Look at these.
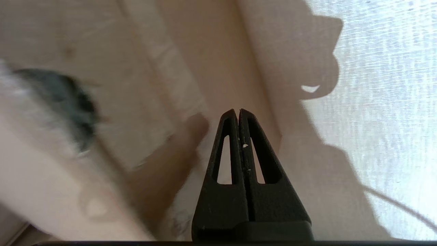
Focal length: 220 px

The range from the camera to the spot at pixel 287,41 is 17 centimetres.
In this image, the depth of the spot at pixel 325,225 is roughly 35 centimetres.
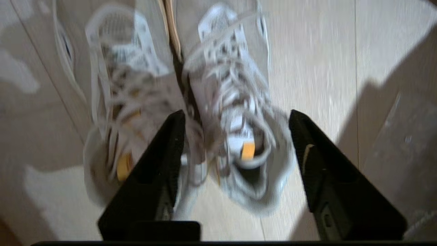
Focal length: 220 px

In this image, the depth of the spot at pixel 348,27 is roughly 31 centimetres.
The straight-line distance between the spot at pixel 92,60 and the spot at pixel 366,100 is 39 centimetres.
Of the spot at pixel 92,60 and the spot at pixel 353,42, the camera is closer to the spot at pixel 92,60.
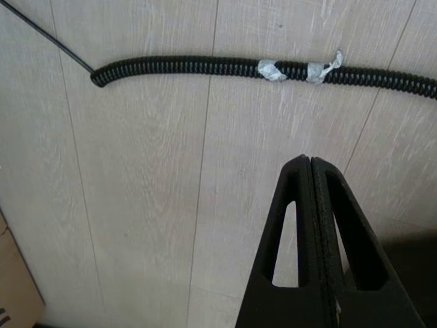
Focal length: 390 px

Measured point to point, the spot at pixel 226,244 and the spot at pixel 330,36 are 40 centimetres apart.
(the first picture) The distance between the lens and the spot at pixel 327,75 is 17 centimetres.
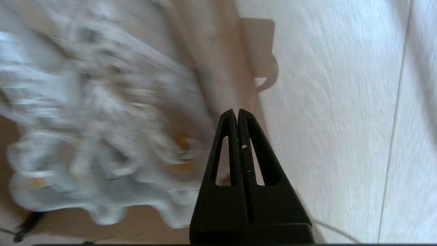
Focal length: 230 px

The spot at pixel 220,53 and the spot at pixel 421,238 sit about 41 centimetres from each other.
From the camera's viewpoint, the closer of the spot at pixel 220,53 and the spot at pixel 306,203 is the spot at pixel 220,53.
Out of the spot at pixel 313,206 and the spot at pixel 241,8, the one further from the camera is the spot at pixel 313,206.
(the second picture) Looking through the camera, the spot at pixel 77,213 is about 31 centimetres away.
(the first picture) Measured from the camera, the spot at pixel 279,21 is 16 centimetres away.
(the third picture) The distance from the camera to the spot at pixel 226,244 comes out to 69 centimetres.
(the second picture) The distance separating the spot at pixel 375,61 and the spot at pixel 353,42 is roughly 5 centimetres.
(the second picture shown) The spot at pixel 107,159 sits 19 centimetres from the camera.
